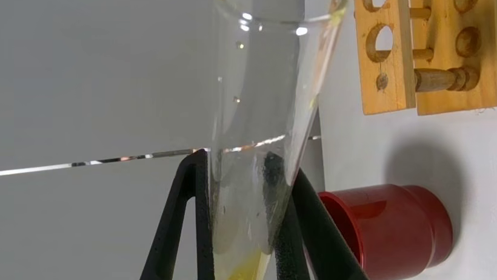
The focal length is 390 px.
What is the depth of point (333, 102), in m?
0.427
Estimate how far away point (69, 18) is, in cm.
37.8
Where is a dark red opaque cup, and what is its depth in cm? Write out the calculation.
Location: (392, 220)
Endpoints: (374, 186), (418, 274)
Size in the image = sqrt((418 - 374)**2 + (274 - 186)**2) = 98 px
Physical size ~ 7.4 cm
Distance from the camera = focal length * physical size / size in the image = 390 * 7.4 / 98 = 29.4 cm
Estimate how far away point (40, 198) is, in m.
0.383
